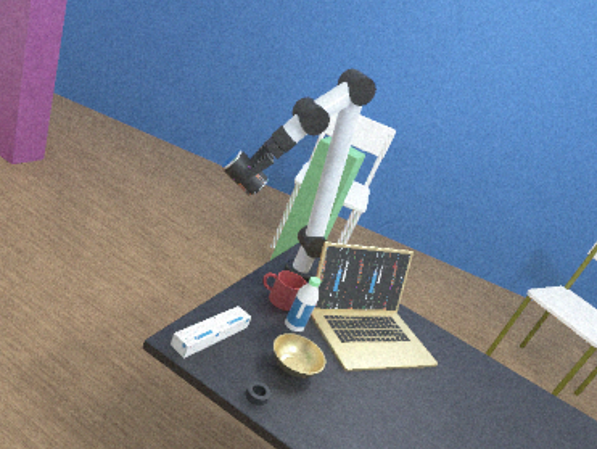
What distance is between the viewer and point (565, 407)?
1558 mm

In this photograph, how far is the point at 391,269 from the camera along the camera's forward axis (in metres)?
1.595

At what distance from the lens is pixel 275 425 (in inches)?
42.07

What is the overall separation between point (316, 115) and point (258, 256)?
1715 mm

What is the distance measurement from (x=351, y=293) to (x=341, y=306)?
0.049 m

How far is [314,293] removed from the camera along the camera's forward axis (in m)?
1.343

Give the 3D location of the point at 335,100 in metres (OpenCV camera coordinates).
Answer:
(0.094, -0.314, 1.317)

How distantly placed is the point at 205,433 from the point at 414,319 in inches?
32.19

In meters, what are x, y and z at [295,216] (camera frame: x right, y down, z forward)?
(-0.018, -0.038, 2.632)

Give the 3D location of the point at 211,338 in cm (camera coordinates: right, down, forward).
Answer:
(-20.7, 27.4, 119.3)

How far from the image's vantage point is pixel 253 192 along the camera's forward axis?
137.1 cm

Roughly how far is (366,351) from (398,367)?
0.100m

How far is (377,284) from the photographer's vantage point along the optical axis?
1.580m

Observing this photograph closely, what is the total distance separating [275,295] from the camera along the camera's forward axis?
144.7 cm

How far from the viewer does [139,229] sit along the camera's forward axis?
106.22 inches

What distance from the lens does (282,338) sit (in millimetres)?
1275
